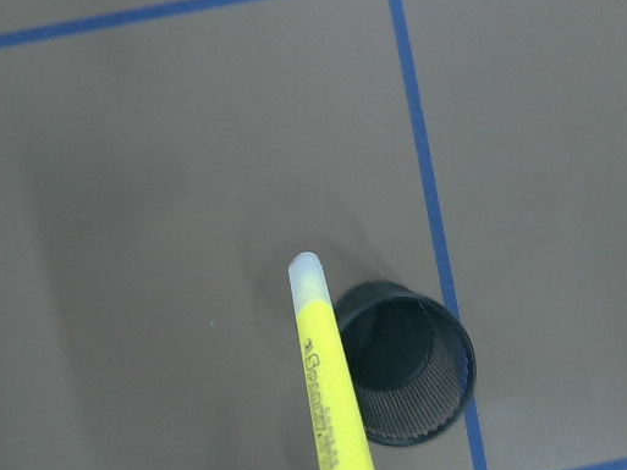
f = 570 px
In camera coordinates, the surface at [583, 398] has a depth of 17.3 in.
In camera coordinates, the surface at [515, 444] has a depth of 17.3 in.
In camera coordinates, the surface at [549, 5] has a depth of 17.3 in.
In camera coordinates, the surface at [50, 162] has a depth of 17.3 in.
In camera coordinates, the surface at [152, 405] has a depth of 17.3 in.
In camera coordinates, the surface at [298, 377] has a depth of 17.3 in.
